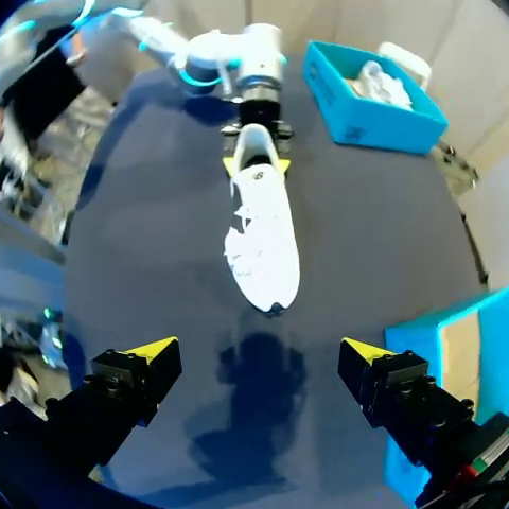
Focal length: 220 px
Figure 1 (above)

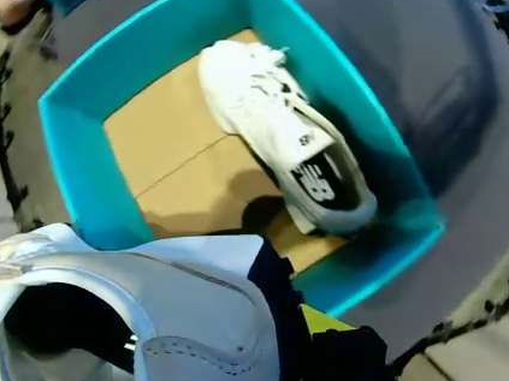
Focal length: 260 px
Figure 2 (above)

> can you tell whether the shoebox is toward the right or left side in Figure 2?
Left
